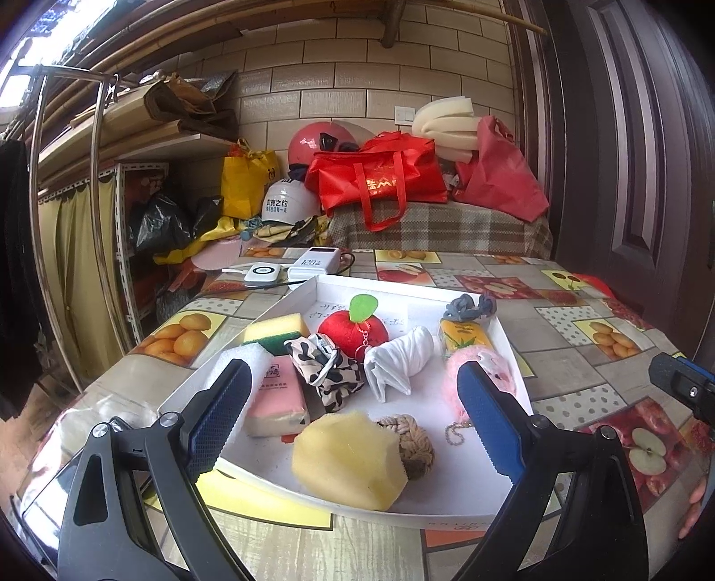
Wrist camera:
Can you tell if the spot at (170, 306) is more than 48 inches away from the camera? (Y/N)
Answer: N
Can you tell if the spot at (276, 191) is more than 21 inches away from the camera? (Y/N)
Answer: Y
Can you tell if the spot at (229, 467) is more than 8.2 inches away from the camera? (Y/N)
Answer: N
